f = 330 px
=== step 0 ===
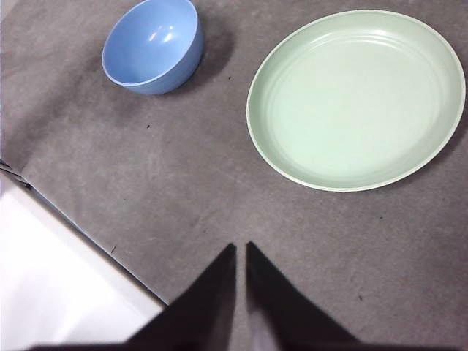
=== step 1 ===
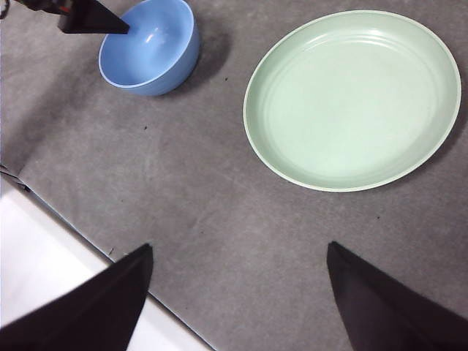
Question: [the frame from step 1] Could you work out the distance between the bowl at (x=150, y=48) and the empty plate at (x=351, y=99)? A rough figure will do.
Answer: 0.29 meters

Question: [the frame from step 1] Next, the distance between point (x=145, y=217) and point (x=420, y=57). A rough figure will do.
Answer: 0.34 meters

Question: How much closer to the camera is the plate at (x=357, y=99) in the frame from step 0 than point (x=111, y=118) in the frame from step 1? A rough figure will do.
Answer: 0.12 meters

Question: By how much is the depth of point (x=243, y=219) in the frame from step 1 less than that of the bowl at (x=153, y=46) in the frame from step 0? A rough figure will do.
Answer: 0.13 meters

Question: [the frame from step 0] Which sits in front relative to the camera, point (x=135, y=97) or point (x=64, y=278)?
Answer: point (x=64, y=278)

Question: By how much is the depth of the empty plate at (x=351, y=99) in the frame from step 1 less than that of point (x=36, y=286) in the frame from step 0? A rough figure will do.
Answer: 0.05 meters

